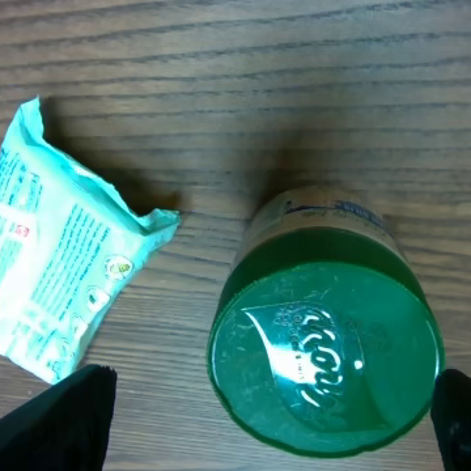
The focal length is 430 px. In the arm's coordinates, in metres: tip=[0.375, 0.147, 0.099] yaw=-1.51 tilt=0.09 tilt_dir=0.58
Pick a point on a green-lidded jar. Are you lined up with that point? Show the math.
Green-lidded jar: at (326, 351)
Going straight down, the gripper lands at: (277, 347)
Gap right in the image ≈ 0.013 m
Gap up in the image ≈ 0.000 m
Image right, in the arm's axes = (cos(yaw), sin(yaw)) = (cos(-1.51), sin(-1.51)) = (0.061, -0.998)
Image up, in the arm's axes = (-sin(yaw), cos(yaw)) = (0.998, 0.061)
Move = gap right × image right + gap up × image up = 0.013 × (0.061, -0.998) + 0.000 × (0.998, 0.061) = (0.001, -0.013) m
Target = tip + move = (0.375, 0.147) + (0.001, -0.013) = (0.376, 0.134) m
Distance to move = √(0.001² + (-0.013)²) = 0.013 m
Lined up (within 0.02 m)? 0.013 < 0.02, so yes
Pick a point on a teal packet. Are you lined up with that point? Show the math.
Teal packet: at (59, 242)
Going straight down, the gripper lands at: (277, 347)
Gap right in the image ≈ -0.093 m
Gap up in the image ≈ 0.002 m
Image right, in the arm's axes = (cos(yaw), sin(yaw)) = (cos(-1.51), sin(-1.51)) = (0.061, -0.998)
Image up, in the arm's axes = (-sin(yaw), cos(yaw)) = (0.998, 0.061)
Move = gap right × image right + gap up × image up = -0.093 × (0.061, -0.998) + 0.002 × (0.998, 0.061) = (-0.004, 0.093) m
Target = tip + move = (0.375, 0.147) + (-0.004, 0.093) = (0.371, 0.240) m
Distance to move = √((-0.004)² + 0.093²) = 0.093 m
Lined up (within 0.02 m)? 0.093 ≥ 0.02, so no
